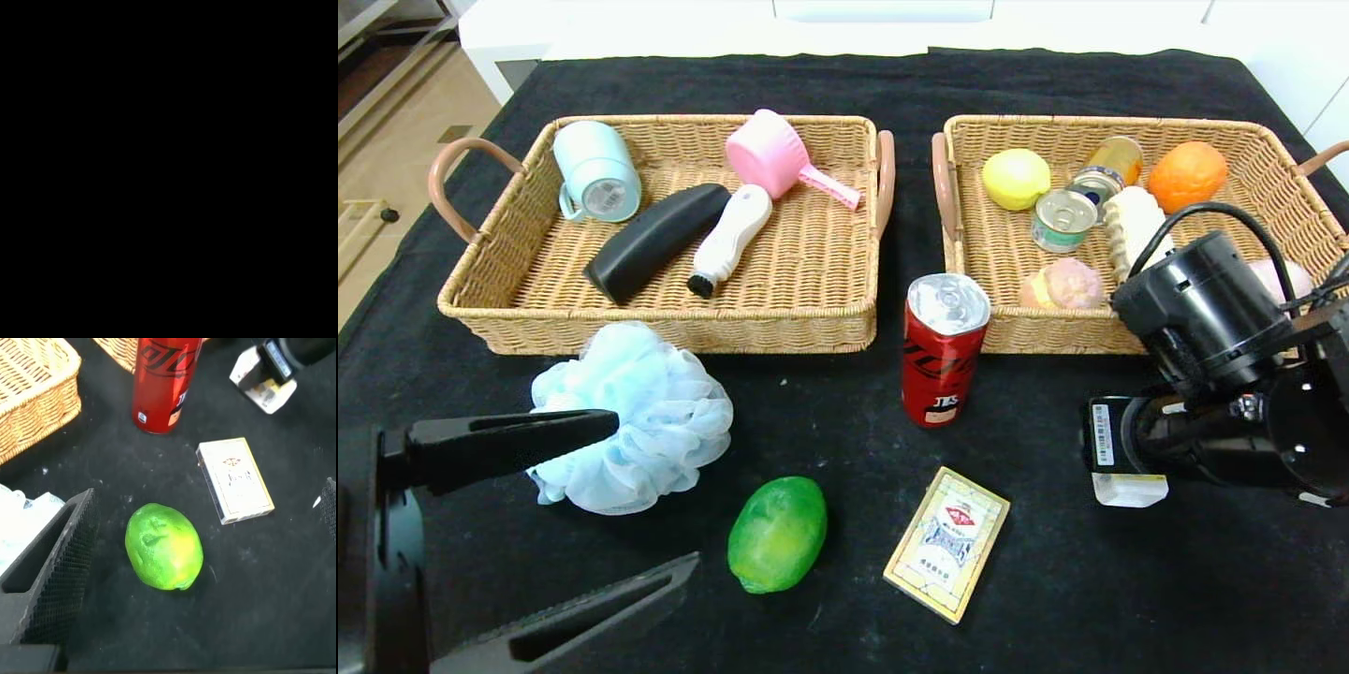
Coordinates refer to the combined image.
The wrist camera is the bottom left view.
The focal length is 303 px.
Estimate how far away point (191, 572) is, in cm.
25.4
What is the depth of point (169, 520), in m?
0.260
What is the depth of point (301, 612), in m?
0.316
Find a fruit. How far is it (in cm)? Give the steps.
Position in the image: (163, 546)
Endpoints: (164, 505), (164, 590)
Span in the image = 590 - 505 = 85 px
Physical span ≈ 7.3 cm
Depth = focal length × physical span / span in the image = 303 × 7.3 / 85 = 26.0 cm
